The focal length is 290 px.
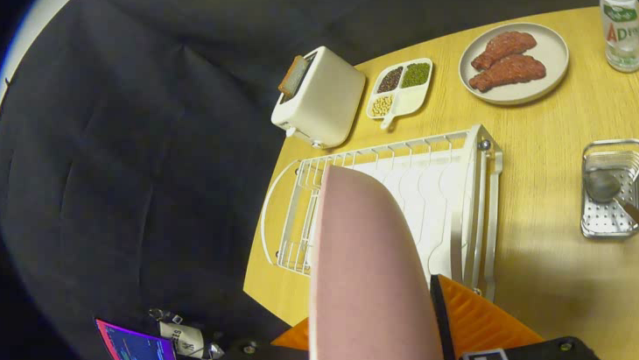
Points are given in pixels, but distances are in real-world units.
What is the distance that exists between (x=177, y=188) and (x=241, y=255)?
0.414 meters

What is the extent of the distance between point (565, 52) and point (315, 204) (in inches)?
23.61

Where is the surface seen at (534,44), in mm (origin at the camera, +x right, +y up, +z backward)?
(354, 280, -343)

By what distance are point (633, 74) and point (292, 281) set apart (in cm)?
80.7

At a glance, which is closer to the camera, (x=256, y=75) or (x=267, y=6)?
(x=267, y=6)

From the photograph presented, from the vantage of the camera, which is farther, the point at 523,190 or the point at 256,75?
the point at 256,75

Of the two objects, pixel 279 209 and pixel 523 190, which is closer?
pixel 523 190

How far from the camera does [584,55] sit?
0.274 metres

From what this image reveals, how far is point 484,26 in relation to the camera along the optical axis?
47.8cm

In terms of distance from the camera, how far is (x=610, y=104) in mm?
228

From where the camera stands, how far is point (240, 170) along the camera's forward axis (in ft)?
3.965

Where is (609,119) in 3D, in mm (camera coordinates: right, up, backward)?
(376, 93, -226)

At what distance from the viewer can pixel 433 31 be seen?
0.566 meters

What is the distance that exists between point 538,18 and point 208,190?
4.112 feet

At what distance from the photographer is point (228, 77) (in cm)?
112.6

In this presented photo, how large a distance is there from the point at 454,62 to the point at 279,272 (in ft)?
2.248

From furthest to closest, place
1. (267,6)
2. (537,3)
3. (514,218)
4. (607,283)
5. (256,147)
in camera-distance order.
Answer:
(256,147) → (267,6) → (537,3) → (514,218) → (607,283)

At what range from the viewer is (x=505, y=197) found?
327 millimetres

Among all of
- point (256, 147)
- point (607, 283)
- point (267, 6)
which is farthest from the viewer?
point (256, 147)

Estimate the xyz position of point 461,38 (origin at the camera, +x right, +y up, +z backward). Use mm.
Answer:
(296, 370, -514)

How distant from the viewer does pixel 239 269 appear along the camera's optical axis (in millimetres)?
1176

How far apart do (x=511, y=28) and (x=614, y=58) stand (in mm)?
232

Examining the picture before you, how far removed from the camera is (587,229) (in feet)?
0.695
